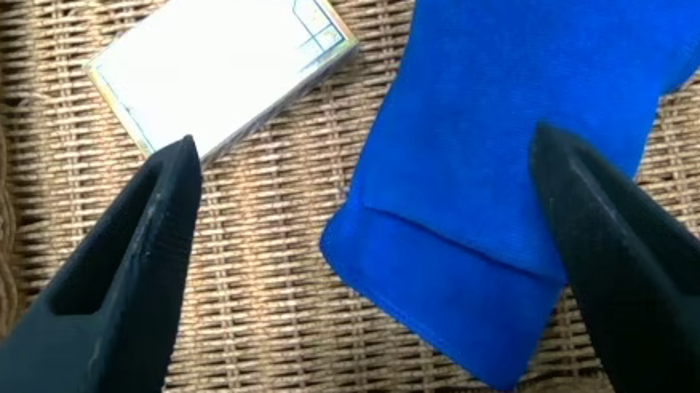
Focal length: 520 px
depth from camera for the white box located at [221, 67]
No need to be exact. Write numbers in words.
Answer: Eight inches.
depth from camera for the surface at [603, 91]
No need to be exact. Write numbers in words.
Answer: Seven inches.
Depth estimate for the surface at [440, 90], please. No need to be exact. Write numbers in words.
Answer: Seven inches.
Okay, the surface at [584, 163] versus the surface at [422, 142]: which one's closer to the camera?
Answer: The surface at [584, 163].
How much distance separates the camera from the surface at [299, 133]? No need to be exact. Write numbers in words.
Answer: Nine inches.
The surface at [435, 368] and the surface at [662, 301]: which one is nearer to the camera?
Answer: The surface at [662, 301].
